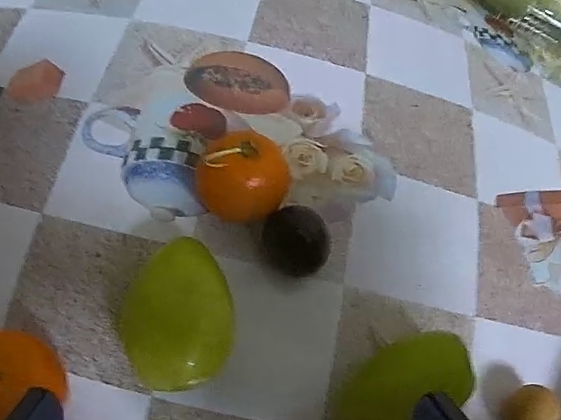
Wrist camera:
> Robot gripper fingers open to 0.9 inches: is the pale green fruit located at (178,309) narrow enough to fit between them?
nope
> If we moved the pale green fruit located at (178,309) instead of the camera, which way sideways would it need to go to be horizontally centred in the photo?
right
